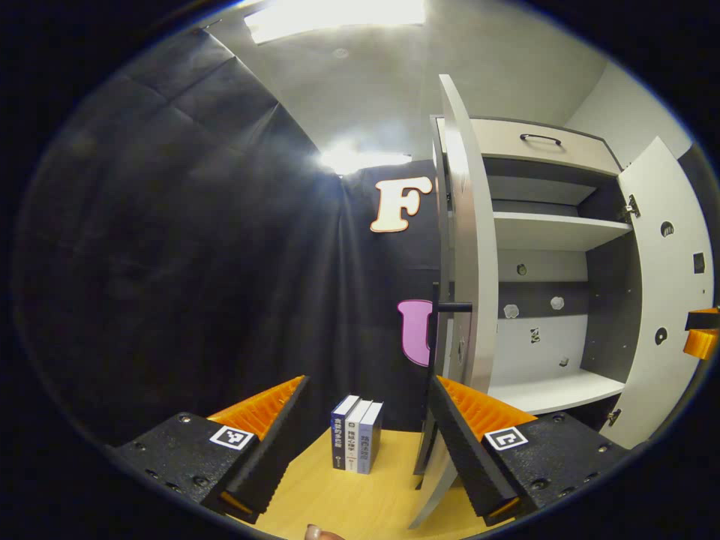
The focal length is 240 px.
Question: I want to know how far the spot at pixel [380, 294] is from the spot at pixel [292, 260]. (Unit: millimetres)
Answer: 416 millimetres

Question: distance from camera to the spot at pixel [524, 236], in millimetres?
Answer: 472 millimetres

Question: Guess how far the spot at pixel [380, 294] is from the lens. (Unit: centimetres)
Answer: 100.6 centimetres

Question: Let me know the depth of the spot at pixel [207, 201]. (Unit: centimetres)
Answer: 44.1 centimetres

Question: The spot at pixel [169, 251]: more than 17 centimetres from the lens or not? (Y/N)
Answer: Y

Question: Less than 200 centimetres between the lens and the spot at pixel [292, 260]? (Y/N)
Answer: Y

